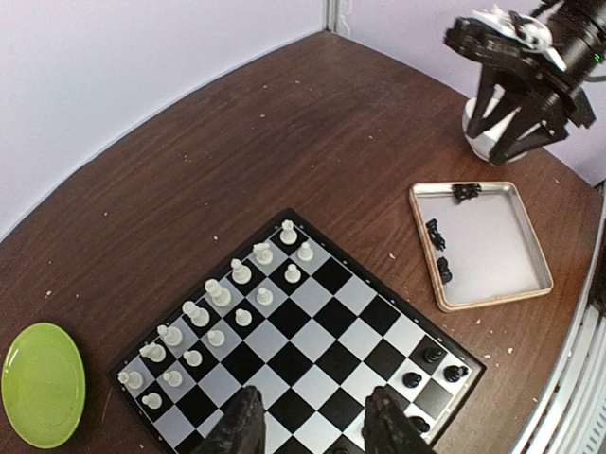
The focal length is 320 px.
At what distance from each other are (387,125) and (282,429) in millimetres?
436

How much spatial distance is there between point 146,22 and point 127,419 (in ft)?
1.824

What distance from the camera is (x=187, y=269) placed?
345mm

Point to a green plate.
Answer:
(43,383)

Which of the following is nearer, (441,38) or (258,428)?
(258,428)

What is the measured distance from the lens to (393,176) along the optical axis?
0.416 metres

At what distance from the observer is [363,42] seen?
0.686 meters

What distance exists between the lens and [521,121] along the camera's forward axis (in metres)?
0.203

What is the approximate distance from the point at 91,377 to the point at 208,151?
0.339m

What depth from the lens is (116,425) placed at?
0.252 m

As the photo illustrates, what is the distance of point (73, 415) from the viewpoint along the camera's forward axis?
24.2 cm

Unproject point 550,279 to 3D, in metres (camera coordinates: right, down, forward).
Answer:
(0.300, 0.054, 0.321)

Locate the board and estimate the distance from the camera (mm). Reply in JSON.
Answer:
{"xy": [312, 340], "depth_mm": 291}

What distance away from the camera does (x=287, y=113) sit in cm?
48.1

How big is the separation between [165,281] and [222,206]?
0.117m

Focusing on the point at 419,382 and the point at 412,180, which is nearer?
the point at 419,382

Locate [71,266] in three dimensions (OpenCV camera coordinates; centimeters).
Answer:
(-32.1, 4.0, 34.2)

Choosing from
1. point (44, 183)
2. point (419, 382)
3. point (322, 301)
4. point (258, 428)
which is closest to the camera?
point (258, 428)

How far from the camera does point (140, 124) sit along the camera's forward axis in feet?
1.607
